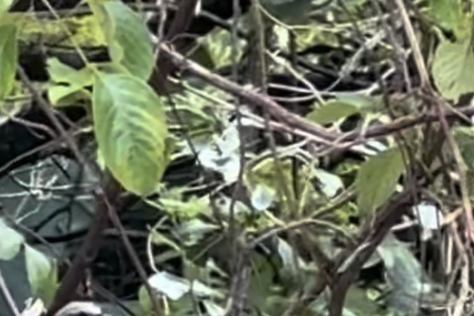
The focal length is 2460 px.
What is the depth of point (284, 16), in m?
2.138
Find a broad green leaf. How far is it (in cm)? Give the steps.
Pixel: (130, 131)
Opposite edges: (114, 72), (146, 195)
Size in pixels = sqrt((146 - 114)^2 + (195 - 72)^2) = 127 px
True size: about 7.7 cm
Distance from the camera = focal length * true size / size in pixels = 2460 * 7.7 / 127 = 149.1 cm
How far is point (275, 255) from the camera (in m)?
2.183
